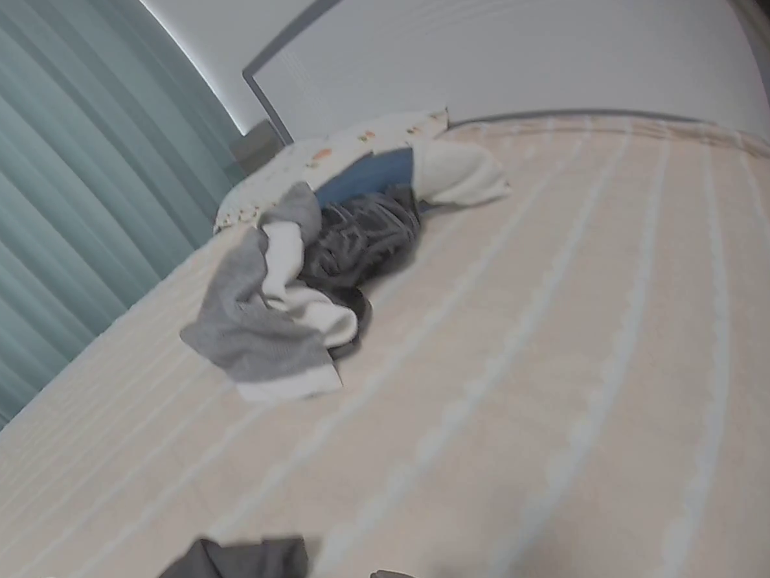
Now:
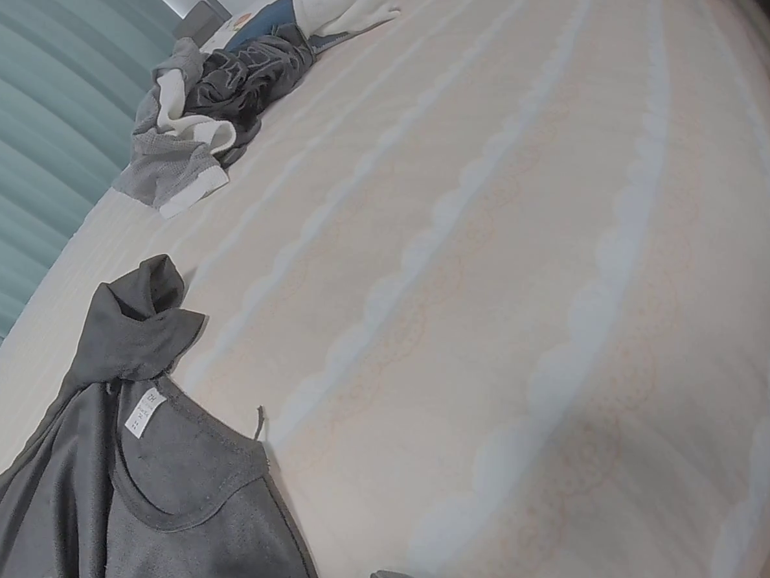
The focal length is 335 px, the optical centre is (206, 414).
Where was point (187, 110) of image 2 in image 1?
[299, 279]
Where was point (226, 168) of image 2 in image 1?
[337, 366]
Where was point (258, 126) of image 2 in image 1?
[370, 310]
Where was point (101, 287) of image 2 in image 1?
[197, 551]
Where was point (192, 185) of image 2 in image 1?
[295, 379]
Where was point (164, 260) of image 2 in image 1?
[296, 544]
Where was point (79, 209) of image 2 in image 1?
[110, 308]
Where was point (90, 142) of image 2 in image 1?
[132, 240]
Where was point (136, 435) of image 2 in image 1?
out of view
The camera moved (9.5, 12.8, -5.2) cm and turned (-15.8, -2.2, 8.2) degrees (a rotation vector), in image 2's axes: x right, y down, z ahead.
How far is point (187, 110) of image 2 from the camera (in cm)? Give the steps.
In image 1: (299, 279)
Lens distortion: too large to triangulate
Depth ≈ 29.8 cm
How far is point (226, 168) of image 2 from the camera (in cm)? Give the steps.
In image 1: (337, 366)
Lens distortion: too large to triangulate
Depth ≈ 32.0 cm
